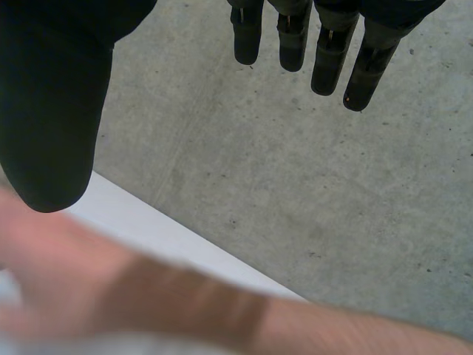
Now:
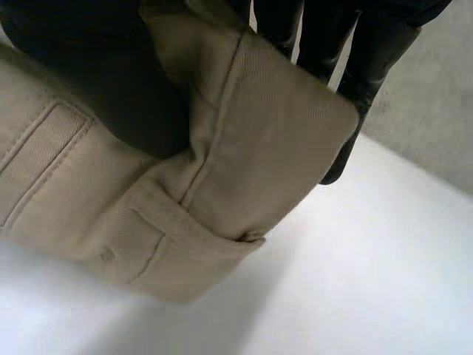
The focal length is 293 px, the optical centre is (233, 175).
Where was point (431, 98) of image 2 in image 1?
[267, 220]
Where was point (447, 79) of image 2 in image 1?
[276, 206]
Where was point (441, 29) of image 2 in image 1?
[266, 168]
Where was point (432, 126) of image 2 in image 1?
[271, 243]
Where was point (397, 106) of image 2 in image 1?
[243, 226]
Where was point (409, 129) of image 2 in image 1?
[254, 244]
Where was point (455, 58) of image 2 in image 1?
[278, 190]
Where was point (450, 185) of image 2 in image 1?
[290, 293]
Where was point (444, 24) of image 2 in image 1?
[267, 165]
